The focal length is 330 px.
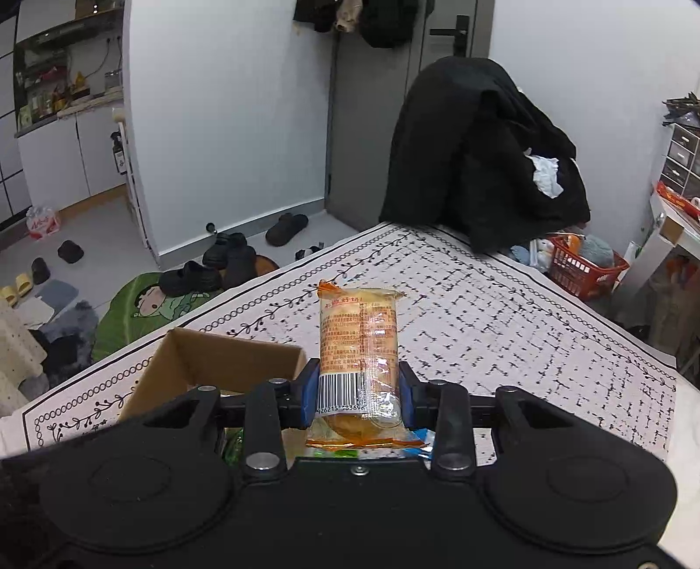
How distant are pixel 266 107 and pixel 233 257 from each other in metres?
0.661

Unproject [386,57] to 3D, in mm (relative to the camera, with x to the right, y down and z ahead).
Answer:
(107, -928, 1072)

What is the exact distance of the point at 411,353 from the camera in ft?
1.347

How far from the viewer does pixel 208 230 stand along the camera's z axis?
4.315 feet

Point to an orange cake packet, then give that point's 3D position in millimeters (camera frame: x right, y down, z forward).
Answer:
[359, 346], at (0, 23, 130)

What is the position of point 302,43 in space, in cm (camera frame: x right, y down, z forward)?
(-25.1, -107.1, 111.8)

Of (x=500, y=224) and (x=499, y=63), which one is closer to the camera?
(x=500, y=224)

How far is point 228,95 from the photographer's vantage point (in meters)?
1.059

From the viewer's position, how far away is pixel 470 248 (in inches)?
23.70

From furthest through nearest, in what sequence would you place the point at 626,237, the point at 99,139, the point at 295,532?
the point at 99,139 > the point at 626,237 > the point at 295,532

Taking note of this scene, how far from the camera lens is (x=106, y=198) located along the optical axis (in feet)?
5.748

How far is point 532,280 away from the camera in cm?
53.2

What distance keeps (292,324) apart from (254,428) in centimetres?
38.1

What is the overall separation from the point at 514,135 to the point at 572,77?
42.6cm

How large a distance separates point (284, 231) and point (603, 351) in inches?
52.48

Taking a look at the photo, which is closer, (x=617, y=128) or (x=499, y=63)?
(x=617, y=128)

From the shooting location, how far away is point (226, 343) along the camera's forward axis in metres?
0.298

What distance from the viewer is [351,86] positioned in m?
1.270
